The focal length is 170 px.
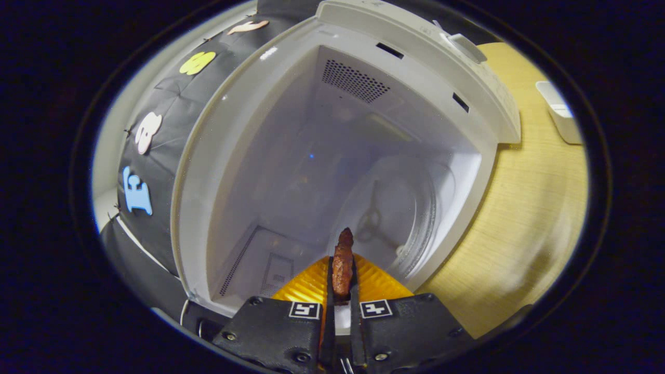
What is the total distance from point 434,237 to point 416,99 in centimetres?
15.8

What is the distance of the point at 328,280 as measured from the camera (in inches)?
3.68

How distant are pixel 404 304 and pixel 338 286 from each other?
4.3 centimetres

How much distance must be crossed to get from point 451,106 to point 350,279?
0.585ft

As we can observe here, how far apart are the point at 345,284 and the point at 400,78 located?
6.77 inches

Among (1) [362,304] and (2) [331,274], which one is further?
(2) [331,274]

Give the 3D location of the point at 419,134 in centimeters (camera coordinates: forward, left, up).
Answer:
(16.8, -10.1, 7.6)

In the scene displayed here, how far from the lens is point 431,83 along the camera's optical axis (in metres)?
0.092

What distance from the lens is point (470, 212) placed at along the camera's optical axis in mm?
137

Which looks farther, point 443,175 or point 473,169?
point 443,175

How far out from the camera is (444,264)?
0.154 meters

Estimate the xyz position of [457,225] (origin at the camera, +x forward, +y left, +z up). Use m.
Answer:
(0.140, -0.133, -0.041)

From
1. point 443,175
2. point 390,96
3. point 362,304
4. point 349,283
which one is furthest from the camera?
point 443,175

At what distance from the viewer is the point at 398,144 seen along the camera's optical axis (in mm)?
224

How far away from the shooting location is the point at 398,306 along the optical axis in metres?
0.057

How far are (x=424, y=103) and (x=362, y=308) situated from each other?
170mm

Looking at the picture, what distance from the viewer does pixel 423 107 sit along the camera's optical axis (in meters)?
0.115

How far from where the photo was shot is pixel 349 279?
0.302ft

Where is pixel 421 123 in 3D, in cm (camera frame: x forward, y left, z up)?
(14.3, -9.1, 8.1)

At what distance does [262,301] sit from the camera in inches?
2.38

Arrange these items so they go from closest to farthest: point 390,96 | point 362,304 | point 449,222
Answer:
1. point 362,304
2. point 390,96
3. point 449,222

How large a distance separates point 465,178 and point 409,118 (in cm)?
9.9
